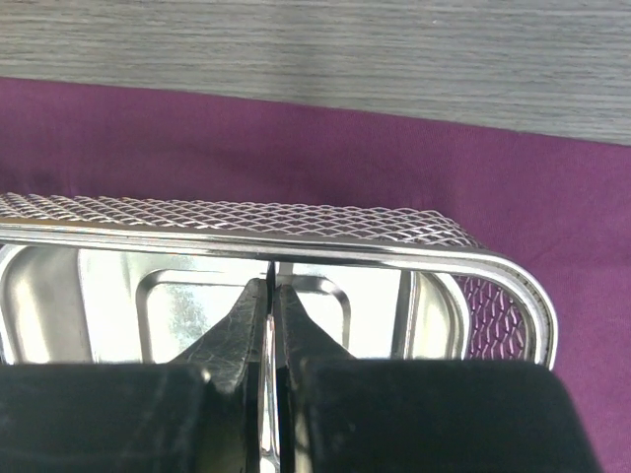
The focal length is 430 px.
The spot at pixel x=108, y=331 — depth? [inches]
Approximately 7.4in.
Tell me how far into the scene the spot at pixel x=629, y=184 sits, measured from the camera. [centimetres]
Maybe 17.0cm.
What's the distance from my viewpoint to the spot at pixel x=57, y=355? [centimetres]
About 16.4cm.
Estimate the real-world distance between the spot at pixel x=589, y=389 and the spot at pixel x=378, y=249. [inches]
About 6.0in apart.
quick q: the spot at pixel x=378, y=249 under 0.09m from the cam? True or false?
False.
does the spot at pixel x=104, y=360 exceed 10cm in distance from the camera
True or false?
True.
